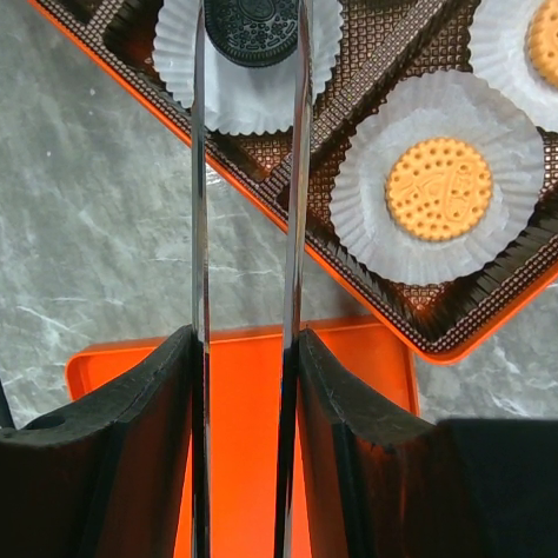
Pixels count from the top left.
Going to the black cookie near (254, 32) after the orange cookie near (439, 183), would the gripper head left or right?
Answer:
Left
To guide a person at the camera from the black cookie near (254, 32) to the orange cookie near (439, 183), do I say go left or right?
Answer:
Right
